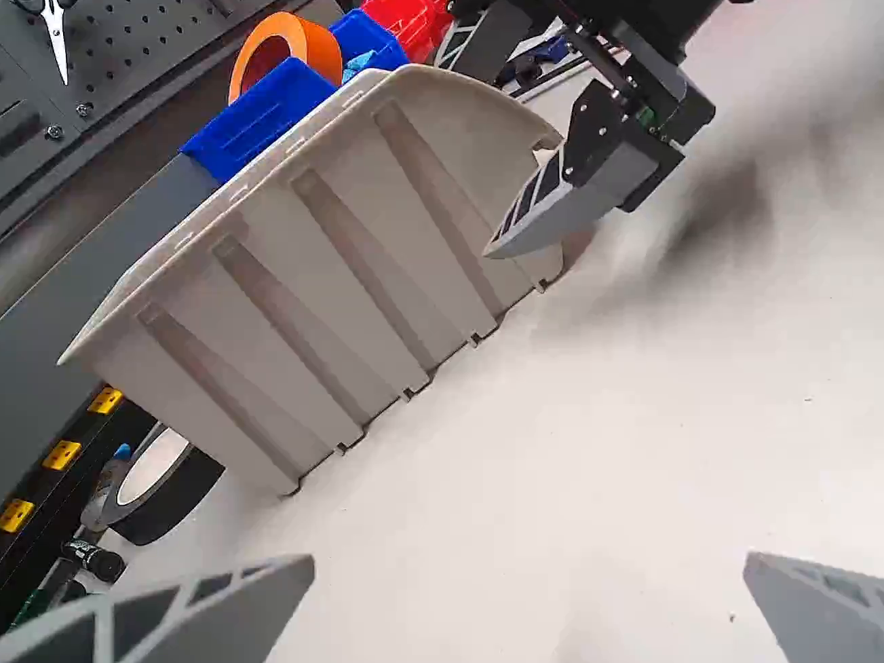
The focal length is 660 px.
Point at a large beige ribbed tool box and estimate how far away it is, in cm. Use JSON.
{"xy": [306, 301], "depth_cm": 30.1}
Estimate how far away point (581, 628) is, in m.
0.18
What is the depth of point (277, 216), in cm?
27.6
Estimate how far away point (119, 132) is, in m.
0.54
